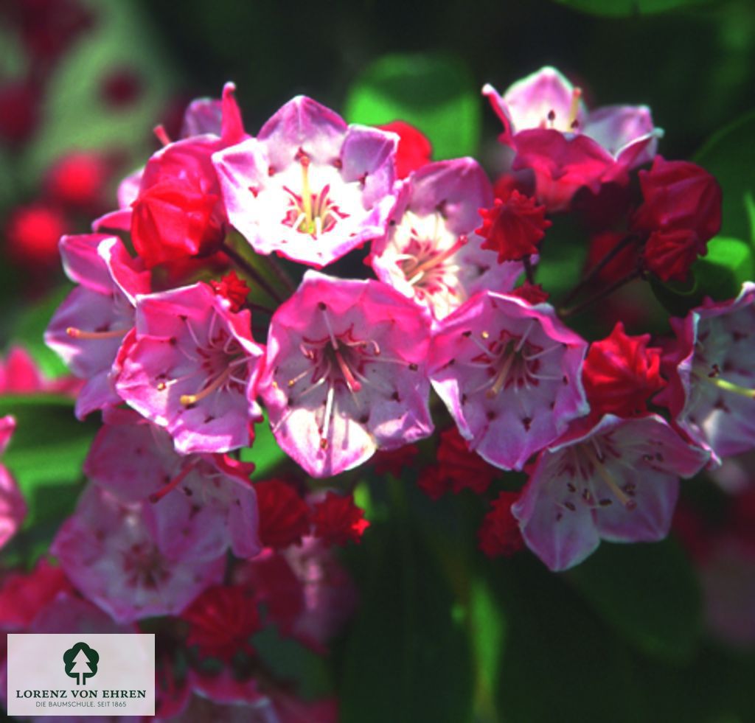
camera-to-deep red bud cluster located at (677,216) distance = 17.5 cm.
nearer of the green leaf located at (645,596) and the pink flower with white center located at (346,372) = The pink flower with white center.
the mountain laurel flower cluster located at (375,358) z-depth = 17.5 cm.
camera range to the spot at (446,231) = 18.4 cm.
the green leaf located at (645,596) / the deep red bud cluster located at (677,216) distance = 5.7 cm.
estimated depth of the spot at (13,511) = 19.8 cm.
